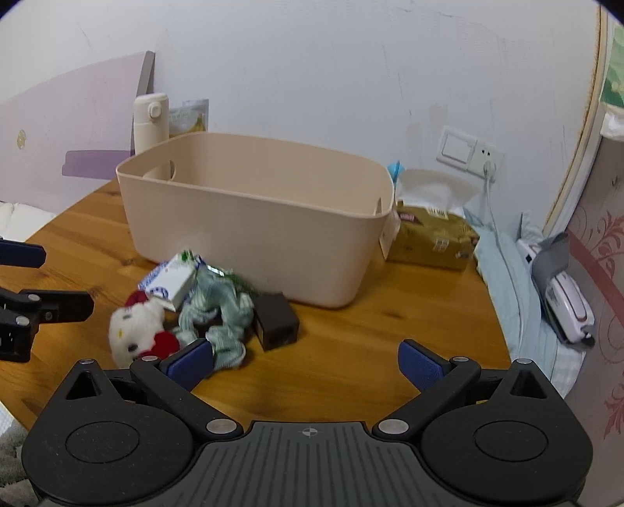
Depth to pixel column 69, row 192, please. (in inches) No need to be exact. 28 in
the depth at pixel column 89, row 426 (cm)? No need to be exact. 5 cm
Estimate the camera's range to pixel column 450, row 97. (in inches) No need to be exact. 20 in
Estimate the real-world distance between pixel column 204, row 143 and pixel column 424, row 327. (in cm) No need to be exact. 39 cm
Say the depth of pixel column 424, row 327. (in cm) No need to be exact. 30 cm
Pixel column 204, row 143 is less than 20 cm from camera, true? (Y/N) N
